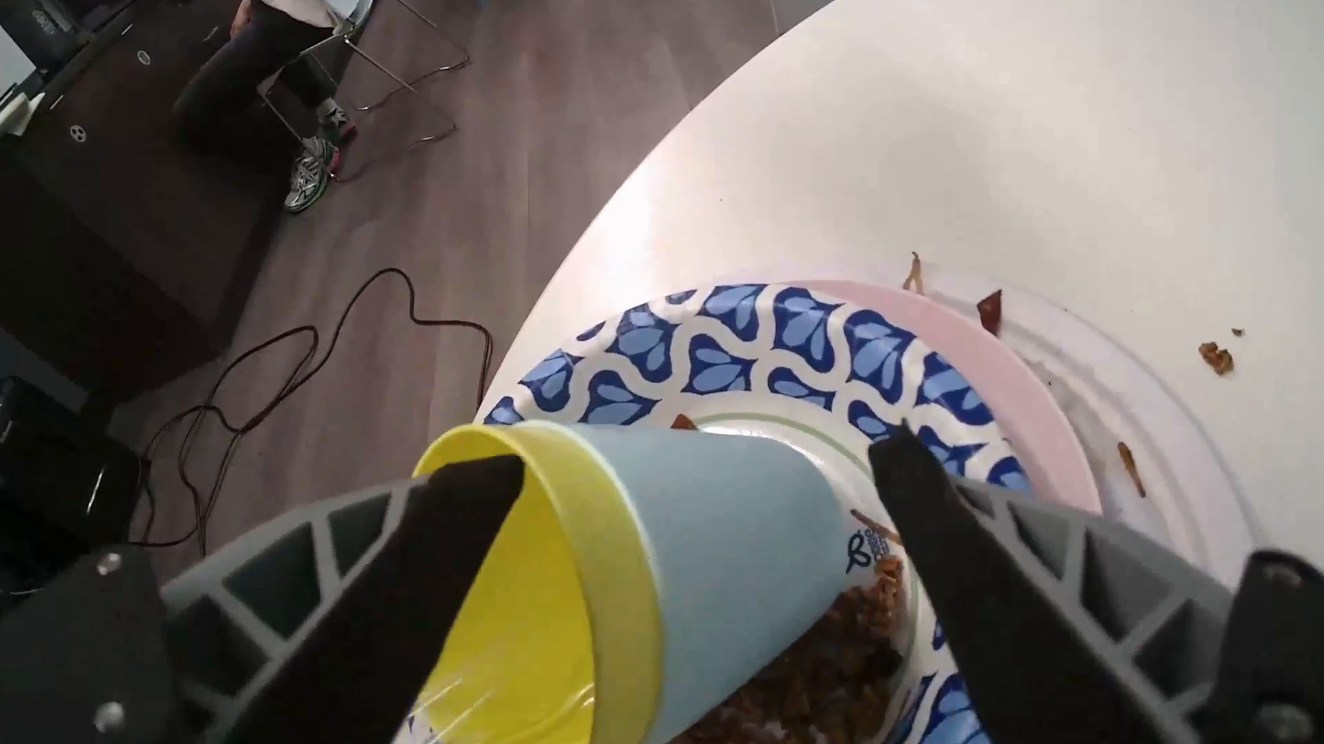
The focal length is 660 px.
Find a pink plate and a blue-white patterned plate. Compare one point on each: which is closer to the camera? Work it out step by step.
Pink plate: at (1053, 460), depth ≈ 17.8 cm
Blue-white patterned plate: at (773, 361), depth ≈ 22.7 cm
Depths: 17.8 < 22.7
Answer: pink plate
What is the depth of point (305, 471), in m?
1.461
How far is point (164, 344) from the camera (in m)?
1.834
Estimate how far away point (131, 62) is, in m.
1.777
